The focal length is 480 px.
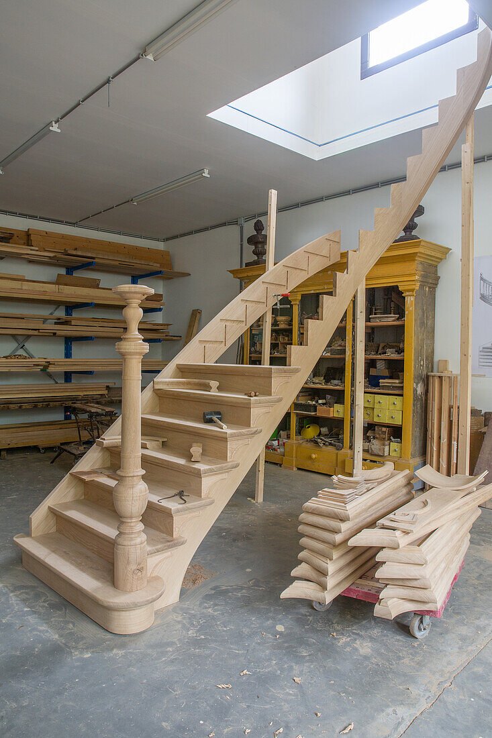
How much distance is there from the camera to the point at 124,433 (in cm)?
235

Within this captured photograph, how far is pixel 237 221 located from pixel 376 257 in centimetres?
380

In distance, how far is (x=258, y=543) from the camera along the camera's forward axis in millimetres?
3490

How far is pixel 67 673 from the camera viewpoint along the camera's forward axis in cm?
203

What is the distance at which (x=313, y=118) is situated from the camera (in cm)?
498

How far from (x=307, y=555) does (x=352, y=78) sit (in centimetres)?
475

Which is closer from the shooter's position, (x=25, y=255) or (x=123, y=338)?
(x=123, y=338)

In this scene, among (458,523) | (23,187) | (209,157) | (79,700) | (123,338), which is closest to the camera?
(79,700)

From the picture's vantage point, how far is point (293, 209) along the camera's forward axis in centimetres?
663

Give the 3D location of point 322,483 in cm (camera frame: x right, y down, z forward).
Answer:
(83, 124, 521)

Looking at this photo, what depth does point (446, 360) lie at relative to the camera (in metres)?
5.06

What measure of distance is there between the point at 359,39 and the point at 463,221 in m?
3.08

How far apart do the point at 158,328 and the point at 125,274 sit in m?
1.25

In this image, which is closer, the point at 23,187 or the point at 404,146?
the point at 404,146

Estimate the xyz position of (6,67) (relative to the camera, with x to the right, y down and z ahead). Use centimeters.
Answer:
(-176, -221, 351)

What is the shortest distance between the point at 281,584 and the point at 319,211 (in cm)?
486

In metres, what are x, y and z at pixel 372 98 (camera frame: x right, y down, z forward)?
(1.24, -2.64, 4.68)

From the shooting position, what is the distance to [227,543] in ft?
11.4

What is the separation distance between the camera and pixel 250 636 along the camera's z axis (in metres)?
2.33

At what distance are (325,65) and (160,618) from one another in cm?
545

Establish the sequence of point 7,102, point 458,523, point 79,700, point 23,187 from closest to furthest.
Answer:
point 79,700 < point 458,523 < point 7,102 < point 23,187

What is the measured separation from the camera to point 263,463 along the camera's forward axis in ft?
14.9

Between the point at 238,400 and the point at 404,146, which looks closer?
the point at 238,400
